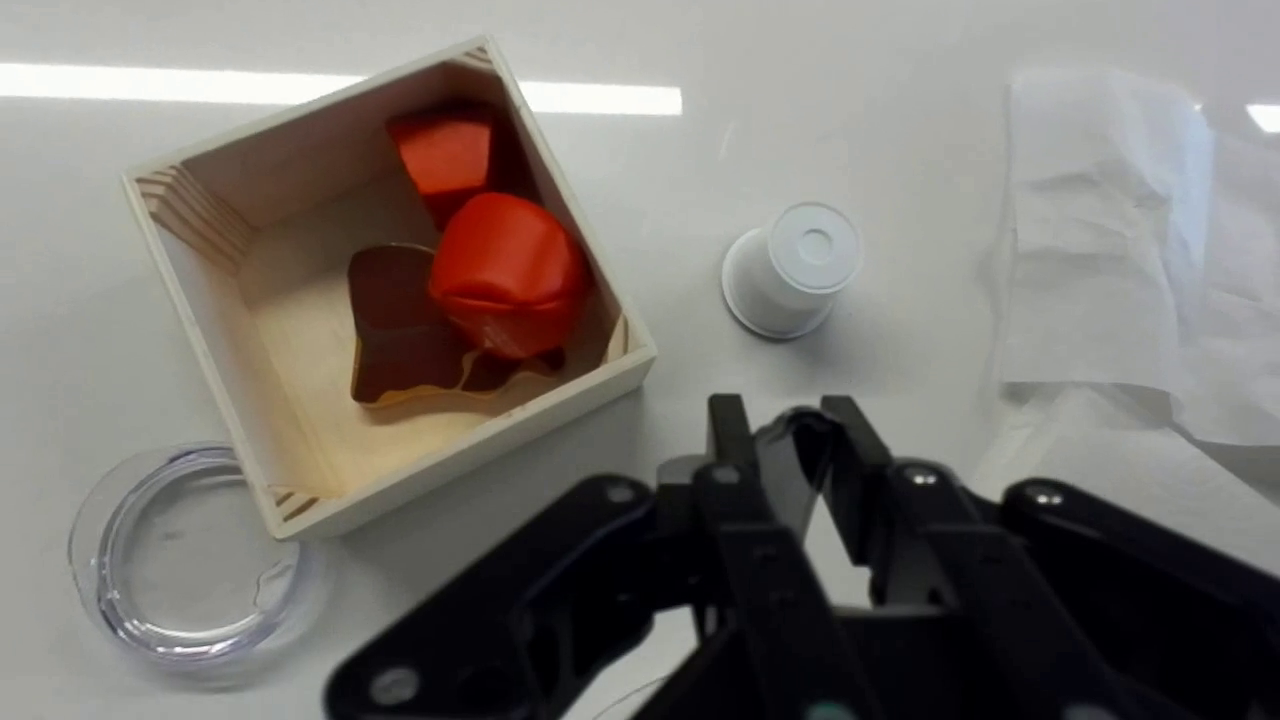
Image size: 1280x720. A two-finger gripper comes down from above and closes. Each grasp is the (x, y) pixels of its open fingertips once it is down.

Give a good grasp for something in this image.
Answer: [[726, 223], [843, 328]]

